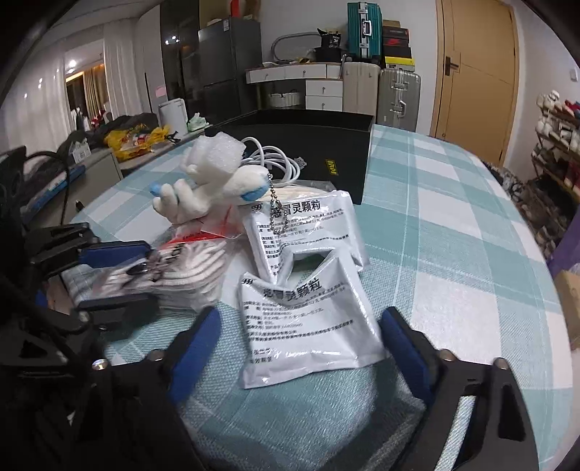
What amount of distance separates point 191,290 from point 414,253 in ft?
0.52

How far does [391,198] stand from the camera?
0.733 feet

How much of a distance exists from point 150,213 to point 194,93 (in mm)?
2905

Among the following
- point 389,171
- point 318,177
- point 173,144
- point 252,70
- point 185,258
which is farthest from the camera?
point 252,70

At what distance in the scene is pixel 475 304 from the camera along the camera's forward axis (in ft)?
0.40

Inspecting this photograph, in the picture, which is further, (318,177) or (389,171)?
(389,171)

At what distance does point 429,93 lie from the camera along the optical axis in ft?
4.96

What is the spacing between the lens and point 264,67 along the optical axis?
5.172ft

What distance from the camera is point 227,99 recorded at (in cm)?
189.8

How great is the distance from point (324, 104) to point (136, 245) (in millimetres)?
2049

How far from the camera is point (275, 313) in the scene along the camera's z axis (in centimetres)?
11.9

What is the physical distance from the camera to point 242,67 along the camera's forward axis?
166.3 cm

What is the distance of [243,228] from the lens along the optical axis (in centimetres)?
15.4

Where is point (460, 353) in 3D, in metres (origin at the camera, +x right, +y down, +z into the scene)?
(0.097, 0.063, 0.099)

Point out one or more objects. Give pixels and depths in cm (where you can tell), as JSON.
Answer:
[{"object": "white cable", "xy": [272, 158]}, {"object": "checked tablecloth", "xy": [452, 254], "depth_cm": 15.9}]

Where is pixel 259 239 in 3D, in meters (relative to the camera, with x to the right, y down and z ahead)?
(-0.026, -0.007, 0.139)

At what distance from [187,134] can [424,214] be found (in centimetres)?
119.0

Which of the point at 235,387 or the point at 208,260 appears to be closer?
the point at 235,387
